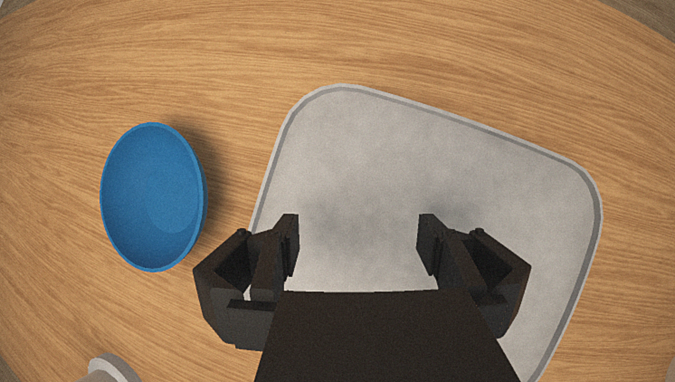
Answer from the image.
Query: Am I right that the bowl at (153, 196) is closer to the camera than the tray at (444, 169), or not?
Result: no
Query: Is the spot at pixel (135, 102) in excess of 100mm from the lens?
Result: yes
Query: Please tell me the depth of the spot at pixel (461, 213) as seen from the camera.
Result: ~199mm
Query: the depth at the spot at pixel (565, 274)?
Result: ~184mm
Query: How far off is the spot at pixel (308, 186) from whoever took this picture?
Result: ~215mm
